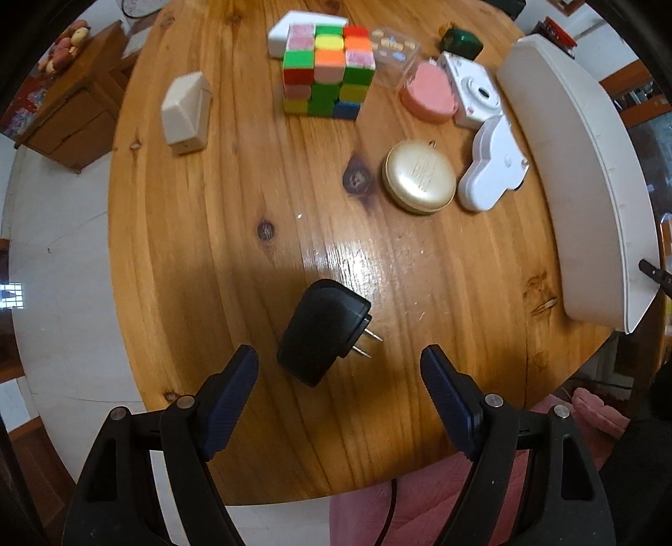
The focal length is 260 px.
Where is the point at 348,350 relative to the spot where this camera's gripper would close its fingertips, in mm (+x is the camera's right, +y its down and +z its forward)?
(7, 3, 9)

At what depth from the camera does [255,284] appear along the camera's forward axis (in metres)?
0.16

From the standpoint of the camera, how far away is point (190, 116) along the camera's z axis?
12.2 cm

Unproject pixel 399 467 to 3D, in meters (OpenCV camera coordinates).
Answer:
(0.051, 0.155, 0.169)

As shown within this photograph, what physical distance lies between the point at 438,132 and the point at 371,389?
0.681 feet

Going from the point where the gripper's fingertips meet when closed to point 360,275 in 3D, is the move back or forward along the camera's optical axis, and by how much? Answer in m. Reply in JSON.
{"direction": "forward", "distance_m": 0.036}

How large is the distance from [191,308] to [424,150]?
191 mm

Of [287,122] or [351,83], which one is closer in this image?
[351,83]

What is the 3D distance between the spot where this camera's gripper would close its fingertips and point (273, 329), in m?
0.05

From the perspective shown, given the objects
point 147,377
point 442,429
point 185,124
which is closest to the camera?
point 185,124

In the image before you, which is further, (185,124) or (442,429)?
(442,429)

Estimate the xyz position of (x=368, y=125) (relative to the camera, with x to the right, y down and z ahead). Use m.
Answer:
(0.024, -0.117, 0.169)

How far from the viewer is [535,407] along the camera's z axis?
187 mm

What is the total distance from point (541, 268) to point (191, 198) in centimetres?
30.1

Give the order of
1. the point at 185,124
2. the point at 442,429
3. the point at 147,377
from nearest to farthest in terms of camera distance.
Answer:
the point at 185,124, the point at 147,377, the point at 442,429

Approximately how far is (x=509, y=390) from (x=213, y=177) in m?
0.30

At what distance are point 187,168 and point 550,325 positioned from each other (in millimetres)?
348

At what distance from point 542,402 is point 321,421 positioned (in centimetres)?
23.6

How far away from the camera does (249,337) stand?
15.7 centimetres

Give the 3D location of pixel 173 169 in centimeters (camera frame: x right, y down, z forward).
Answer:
(-12.2, -8.3, 15.0)

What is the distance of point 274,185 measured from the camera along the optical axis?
0.525 feet

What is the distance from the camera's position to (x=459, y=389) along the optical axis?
0.07 meters

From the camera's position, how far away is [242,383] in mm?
86

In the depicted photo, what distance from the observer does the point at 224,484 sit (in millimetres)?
151

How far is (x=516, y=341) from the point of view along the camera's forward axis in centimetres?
18.3

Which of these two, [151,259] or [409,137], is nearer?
[151,259]

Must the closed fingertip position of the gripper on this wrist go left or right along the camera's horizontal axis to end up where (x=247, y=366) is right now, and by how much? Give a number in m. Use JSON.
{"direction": "left", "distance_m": 0.035}
